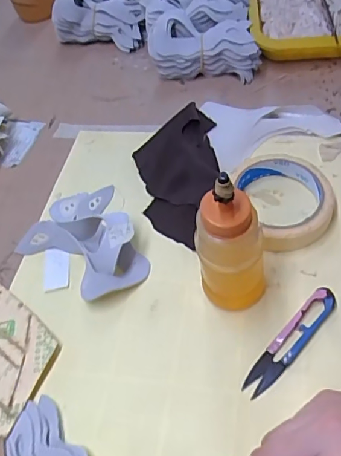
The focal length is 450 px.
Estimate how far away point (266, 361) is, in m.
0.34
